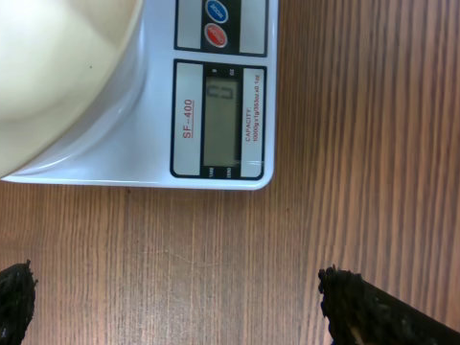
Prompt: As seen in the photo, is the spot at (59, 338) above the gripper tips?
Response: no

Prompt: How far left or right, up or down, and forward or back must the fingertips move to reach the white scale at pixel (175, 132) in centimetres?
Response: left: 0.5 cm, up: 1.5 cm, forward: 9.9 cm

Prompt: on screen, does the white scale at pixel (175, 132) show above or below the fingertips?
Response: above

